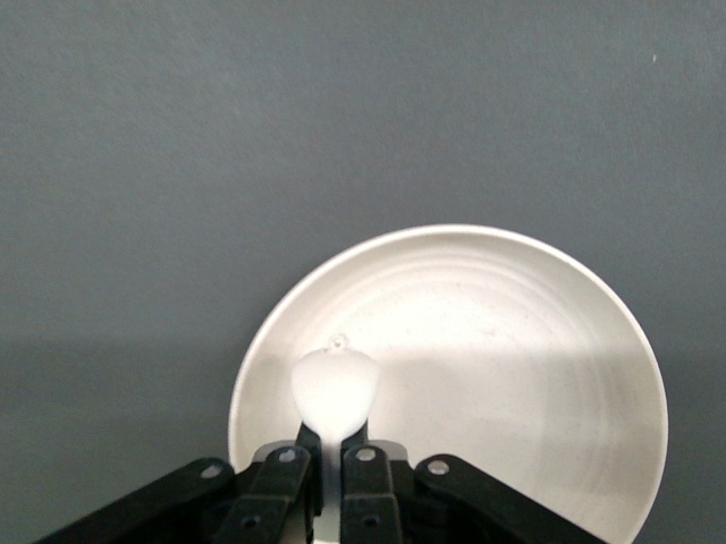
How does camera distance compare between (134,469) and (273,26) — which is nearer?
(273,26)

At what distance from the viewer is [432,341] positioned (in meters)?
0.218

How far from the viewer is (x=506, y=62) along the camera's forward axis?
0.672 ft

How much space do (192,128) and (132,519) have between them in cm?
17.1

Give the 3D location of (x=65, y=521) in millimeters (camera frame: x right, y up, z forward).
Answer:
(-160, -130, 232)

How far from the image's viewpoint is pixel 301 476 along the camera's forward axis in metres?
0.110

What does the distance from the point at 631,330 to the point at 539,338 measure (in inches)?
1.59

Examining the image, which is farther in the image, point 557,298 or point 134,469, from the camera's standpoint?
point 134,469

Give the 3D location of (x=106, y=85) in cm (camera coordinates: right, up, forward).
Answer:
(-12.3, 9.0, 20.5)

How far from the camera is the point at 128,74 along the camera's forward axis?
205 mm

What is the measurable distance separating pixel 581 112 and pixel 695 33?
0.203ft

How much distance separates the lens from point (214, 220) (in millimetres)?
214

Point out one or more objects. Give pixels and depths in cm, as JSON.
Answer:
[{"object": "plate", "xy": [511, 351], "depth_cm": 21.8}, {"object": "bun", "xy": [334, 391], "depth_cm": 14.1}]

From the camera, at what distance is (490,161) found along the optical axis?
0.211 metres

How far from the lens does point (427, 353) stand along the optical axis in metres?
0.218

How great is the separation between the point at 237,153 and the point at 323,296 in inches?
3.16

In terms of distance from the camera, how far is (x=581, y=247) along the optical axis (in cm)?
21.5
